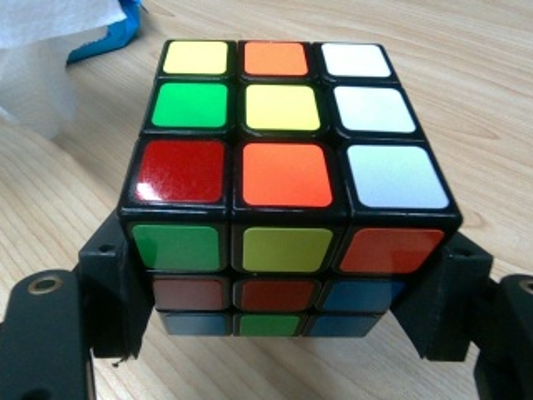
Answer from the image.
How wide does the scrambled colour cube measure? About 2.3 in.
